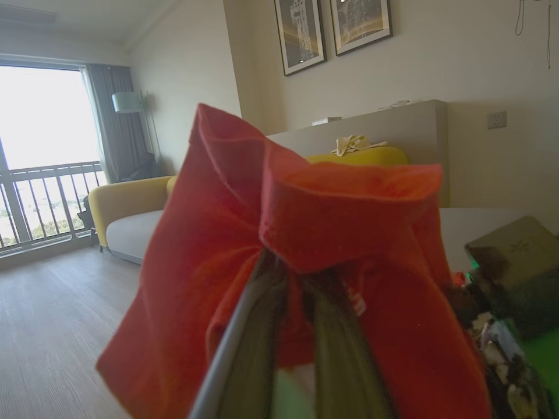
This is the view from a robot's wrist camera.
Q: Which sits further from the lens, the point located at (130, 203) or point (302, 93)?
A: The point located at (130, 203).
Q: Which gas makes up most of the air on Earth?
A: Nitrogen
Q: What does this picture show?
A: A gripper is holding up a piece of red cloth in a bright room with yellow furniture and a large window.
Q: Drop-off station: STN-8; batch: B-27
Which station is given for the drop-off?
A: STN-8
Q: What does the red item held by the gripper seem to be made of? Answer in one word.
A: Fabric
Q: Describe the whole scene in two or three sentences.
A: A gripper holds a bunched red cloth close to the camera, hiding much of the room. Behind it are yellow and pale furniture, two framed pictures on the wall and a lamp beside a curtain. Daylight comes in through a large window with a dark railing on the left.
